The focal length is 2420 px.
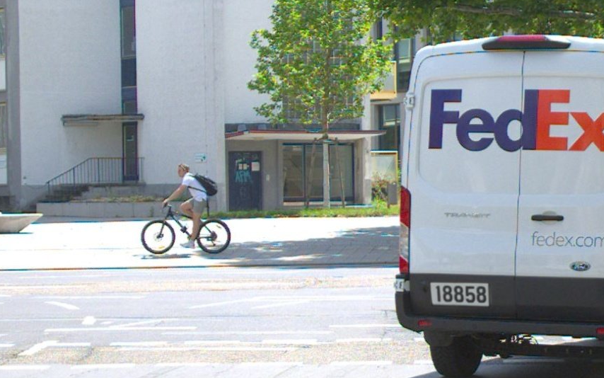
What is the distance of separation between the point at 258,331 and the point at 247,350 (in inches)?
80.7

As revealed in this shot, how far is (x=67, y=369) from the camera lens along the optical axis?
19.5 meters

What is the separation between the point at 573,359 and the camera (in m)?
17.8

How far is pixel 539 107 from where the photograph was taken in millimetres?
16880

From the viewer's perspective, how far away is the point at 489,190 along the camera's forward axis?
17.1 m

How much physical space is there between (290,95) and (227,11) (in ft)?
11.3

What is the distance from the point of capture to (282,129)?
77189 millimetres

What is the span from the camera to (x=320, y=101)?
65.7 meters

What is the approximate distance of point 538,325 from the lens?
16.9 m

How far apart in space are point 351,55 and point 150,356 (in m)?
45.3

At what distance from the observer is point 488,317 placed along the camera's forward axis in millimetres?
16955

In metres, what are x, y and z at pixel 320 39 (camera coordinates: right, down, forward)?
(0.51, -4.00, 65.86)

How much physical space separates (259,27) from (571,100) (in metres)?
62.2

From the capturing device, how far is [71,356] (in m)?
20.9

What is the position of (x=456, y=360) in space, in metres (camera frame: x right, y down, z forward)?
(1.15, 1.26, 17.98)

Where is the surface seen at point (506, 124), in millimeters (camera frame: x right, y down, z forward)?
(1437, -452, 17052)
